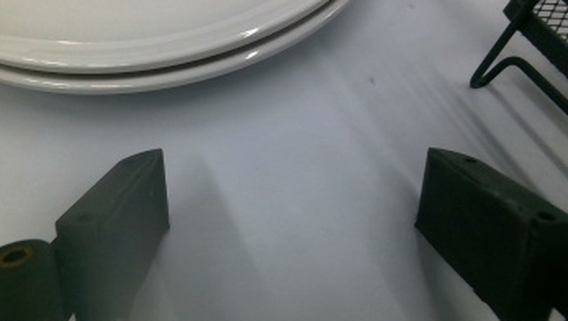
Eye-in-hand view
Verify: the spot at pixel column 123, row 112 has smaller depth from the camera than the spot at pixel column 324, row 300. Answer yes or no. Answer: No
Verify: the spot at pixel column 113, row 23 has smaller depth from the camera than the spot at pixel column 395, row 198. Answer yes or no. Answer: No
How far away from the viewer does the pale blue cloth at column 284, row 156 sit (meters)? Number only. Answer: 0.116
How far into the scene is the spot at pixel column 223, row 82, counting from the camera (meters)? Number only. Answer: 0.129
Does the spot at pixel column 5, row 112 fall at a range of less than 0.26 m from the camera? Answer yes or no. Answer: Yes
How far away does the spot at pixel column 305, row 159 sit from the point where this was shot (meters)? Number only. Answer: 0.116
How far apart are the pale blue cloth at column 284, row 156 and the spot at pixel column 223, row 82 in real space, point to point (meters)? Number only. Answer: 0.037
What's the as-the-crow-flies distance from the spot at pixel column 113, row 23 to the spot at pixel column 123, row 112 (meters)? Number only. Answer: 0.042
